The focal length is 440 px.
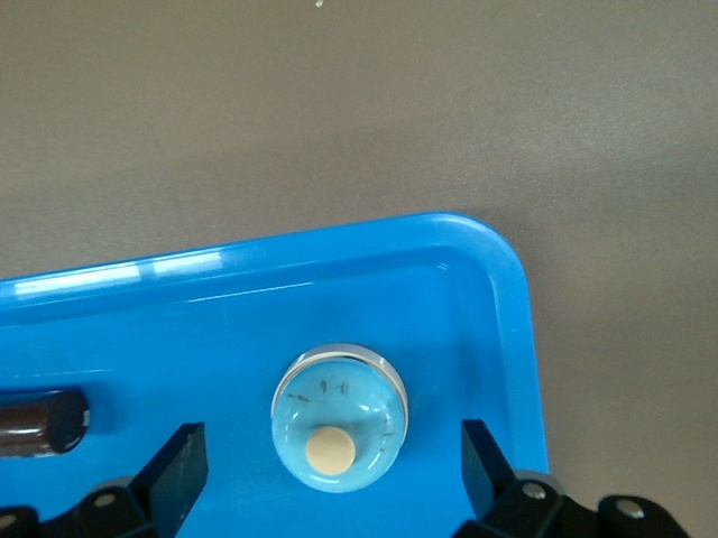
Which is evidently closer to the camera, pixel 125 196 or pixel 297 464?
pixel 297 464

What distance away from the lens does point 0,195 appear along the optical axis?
0.218m

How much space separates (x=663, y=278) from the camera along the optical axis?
7.93 inches

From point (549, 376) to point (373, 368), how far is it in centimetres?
8.8

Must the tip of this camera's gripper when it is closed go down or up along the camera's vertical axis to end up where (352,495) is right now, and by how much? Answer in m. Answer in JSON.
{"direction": "down", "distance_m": 0.056}

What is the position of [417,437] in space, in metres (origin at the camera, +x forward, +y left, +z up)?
(0.216, -0.028, -0.083)

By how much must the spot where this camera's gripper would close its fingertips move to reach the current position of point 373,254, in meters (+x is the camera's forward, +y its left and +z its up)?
(0.013, -0.015, 0.066)

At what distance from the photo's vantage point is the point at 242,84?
8.04 inches

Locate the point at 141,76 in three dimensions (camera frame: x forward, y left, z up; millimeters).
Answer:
(207, 106, 93)

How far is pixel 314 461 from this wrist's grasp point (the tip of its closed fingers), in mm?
24

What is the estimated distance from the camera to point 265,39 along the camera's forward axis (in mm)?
201

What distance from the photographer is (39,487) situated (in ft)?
0.756

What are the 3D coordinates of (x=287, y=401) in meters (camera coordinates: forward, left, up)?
(0.187, 0.032, -0.057)

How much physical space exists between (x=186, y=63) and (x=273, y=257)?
0.354ft

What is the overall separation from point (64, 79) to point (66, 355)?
0.138 meters

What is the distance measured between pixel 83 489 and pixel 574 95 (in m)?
0.315

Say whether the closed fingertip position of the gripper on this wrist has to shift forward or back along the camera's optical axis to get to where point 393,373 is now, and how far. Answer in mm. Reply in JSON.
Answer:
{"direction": "forward", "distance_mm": 42}

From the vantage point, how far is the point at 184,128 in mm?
208

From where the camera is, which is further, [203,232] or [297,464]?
[203,232]

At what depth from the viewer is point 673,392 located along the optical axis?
8.15 inches

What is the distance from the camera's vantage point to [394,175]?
8.05 inches

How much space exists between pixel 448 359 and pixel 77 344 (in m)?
0.186

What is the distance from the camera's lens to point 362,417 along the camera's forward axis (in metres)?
0.179

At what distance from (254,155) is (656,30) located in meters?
0.189
